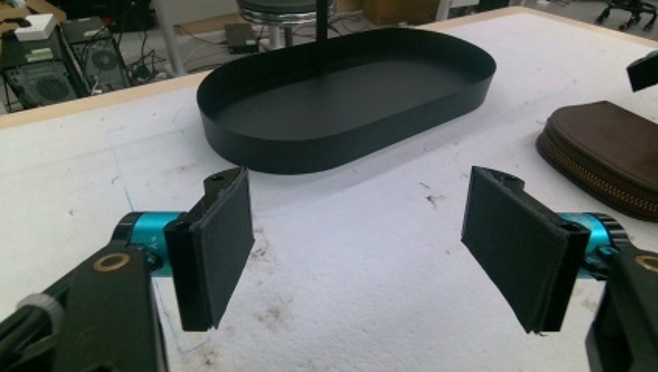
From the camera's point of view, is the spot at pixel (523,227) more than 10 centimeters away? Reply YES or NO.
NO.
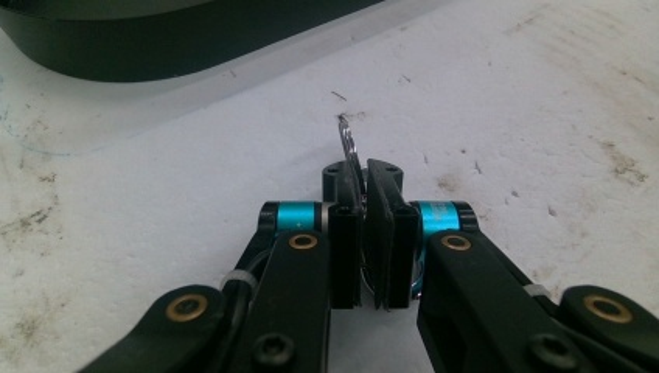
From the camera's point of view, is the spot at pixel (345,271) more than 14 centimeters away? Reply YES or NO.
NO.
